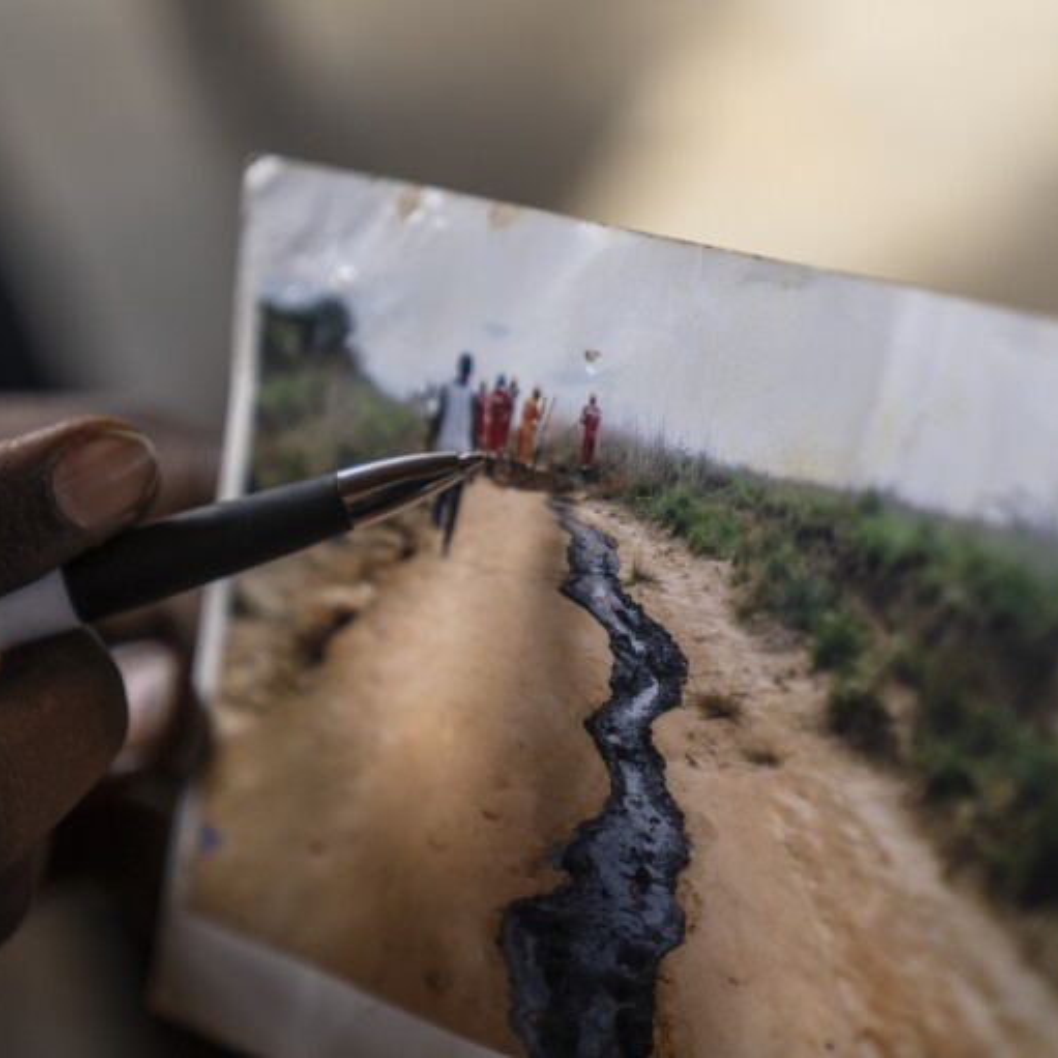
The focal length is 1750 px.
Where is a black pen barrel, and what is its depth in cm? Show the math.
Position in the image: (203, 545)
Edge pixels: (67, 593), (340, 500)
Apparent span = √((340 − 67)² + (593 − 500)²) = 288 px
Real span ≈ 3.9 cm
Depth = focal length × real span ÷ apparent span = 1750 × 3.9 ÷ 288 = 23.7 cm
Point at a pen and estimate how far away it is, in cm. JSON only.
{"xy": [168, 564], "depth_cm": 23.7}
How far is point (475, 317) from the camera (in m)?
0.23
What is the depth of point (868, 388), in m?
0.21
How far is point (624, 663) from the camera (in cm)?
21.7
